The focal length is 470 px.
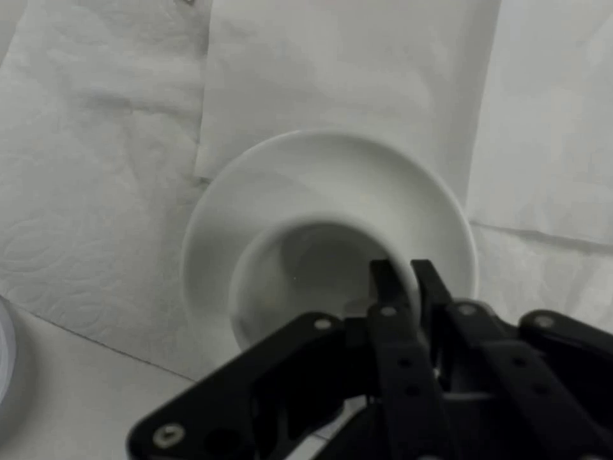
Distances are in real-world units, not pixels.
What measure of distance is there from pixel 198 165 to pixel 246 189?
0.030 meters

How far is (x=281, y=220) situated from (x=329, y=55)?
2.92 inches

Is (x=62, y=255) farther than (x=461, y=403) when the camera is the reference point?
Yes

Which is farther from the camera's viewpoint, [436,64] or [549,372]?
[436,64]

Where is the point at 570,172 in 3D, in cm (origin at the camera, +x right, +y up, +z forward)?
(11.1, 2.4, 19.5)

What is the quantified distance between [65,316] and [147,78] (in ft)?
0.381

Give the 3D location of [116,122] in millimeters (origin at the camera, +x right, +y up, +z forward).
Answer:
(-85, 48, 213)

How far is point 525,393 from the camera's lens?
87 mm

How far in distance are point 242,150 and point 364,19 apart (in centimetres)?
7.7

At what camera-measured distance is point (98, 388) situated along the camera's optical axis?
224 mm

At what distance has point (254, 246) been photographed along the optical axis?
0.198m

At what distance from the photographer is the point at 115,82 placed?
21.2 cm

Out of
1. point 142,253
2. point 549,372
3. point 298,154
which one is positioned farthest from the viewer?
point 142,253

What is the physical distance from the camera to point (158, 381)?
0.221 metres

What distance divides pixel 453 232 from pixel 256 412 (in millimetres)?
125

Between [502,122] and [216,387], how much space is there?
0.529 ft

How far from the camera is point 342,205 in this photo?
196 millimetres

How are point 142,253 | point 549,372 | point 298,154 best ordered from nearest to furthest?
point 549,372 < point 298,154 < point 142,253

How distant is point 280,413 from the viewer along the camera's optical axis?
0.339 ft

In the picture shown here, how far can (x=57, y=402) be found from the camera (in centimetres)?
22.7

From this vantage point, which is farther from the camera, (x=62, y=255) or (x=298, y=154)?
(x=62, y=255)

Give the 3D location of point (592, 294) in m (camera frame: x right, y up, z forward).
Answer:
(0.123, -0.028, 0.198)

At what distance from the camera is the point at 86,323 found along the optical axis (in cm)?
22.1
